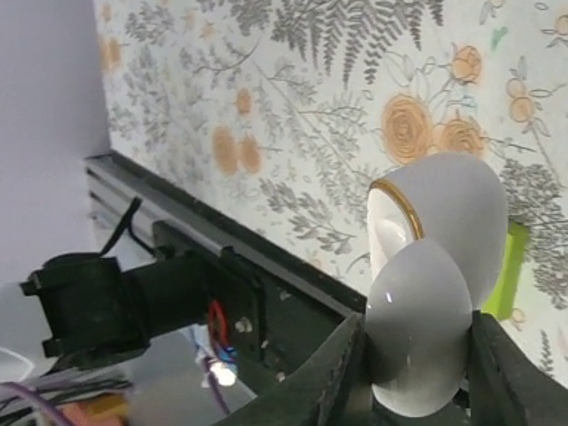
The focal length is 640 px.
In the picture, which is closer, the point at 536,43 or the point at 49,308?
the point at 536,43

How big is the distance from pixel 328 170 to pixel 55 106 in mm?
497

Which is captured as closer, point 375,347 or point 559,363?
point 375,347

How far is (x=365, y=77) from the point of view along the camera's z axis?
0.367 metres

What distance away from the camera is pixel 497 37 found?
0.925 ft

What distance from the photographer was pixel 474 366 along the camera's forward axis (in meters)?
0.117

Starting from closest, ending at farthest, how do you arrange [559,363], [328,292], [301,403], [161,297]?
[301,403] < [559,363] < [328,292] < [161,297]

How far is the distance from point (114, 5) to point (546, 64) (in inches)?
19.52

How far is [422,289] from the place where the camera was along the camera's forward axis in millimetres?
122

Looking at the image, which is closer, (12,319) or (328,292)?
(328,292)

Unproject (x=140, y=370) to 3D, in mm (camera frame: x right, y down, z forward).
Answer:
(-174, 200, 849)

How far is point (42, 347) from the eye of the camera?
0.494 metres

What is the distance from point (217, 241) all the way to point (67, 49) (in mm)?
365

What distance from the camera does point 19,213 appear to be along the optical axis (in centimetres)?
82.9

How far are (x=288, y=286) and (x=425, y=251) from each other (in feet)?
1.207

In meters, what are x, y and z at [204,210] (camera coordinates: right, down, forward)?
(-0.066, -0.002, 0.591)

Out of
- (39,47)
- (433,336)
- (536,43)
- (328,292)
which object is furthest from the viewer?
(39,47)

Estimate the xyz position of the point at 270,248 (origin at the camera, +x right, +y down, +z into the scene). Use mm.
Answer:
(-8, 28, 505)

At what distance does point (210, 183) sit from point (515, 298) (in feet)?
1.061

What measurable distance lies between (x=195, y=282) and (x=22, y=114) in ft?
1.139

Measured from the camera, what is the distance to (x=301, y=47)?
1.359 ft

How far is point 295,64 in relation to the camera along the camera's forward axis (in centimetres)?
42.4

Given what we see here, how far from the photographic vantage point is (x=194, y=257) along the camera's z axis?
59.3 centimetres
